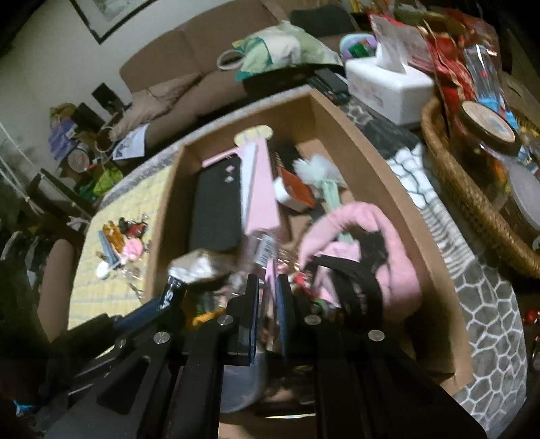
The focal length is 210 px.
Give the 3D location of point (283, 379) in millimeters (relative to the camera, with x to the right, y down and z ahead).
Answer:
(14, 118, 125)

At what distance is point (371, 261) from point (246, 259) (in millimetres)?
103

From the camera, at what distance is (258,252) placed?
176 millimetres

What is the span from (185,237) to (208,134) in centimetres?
16.2

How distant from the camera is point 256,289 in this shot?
0.105 metres

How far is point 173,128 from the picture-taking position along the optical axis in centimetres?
89.7

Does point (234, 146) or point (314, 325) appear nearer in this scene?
point (314, 325)

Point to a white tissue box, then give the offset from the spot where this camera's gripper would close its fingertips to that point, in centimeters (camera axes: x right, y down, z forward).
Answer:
(388, 88), offset (18.4, -23.9, 9.2)

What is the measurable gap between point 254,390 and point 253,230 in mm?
145

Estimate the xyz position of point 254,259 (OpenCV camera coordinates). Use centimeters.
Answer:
(-0.8, 3.0, 17.1)

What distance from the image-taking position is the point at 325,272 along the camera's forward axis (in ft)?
0.492

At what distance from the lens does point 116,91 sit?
114.5cm

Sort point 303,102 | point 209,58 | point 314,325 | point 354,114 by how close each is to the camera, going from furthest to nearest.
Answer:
point 209,58 → point 354,114 → point 303,102 → point 314,325

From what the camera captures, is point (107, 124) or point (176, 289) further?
point (107, 124)

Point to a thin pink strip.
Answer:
(270, 280)

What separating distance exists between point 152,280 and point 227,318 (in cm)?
12.6

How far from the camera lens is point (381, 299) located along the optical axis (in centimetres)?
10.5

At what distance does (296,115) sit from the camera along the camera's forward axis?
0.278 meters

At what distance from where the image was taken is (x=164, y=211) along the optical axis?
21.8 centimetres

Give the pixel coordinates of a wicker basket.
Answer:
[473,203]
